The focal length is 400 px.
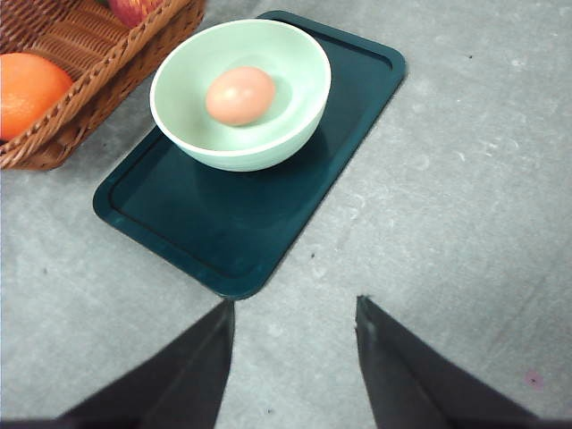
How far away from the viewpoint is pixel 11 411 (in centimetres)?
26.8

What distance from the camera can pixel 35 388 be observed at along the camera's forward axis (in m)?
0.273

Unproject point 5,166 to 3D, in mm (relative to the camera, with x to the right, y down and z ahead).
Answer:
(-202, -33, 284)

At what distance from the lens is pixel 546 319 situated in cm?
26.5

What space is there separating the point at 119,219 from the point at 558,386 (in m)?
0.325

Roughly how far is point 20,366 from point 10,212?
13.2 cm

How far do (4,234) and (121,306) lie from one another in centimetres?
12.7

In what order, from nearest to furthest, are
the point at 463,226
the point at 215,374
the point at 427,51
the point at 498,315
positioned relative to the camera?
the point at 215,374
the point at 498,315
the point at 463,226
the point at 427,51

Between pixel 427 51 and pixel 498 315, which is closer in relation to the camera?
pixel 498 315

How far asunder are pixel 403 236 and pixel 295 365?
0.120m

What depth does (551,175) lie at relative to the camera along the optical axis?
1.017ft

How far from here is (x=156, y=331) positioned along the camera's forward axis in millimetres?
284

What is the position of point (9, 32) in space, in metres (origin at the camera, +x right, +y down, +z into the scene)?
(-0.280, -0.178, 0.396)

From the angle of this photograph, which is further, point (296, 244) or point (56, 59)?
point (56, 59)

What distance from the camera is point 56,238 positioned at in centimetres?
32.5

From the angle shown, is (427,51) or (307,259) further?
(427,51)

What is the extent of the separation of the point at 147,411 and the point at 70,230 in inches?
11.89

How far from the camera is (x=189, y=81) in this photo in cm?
32.6

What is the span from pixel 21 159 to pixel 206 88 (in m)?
0.146

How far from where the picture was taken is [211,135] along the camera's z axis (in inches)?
13.24

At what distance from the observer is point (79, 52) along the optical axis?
0.408 m

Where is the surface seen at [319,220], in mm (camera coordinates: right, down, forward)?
(20, 5, 312)

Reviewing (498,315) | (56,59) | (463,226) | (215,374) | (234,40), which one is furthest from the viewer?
(56,59)
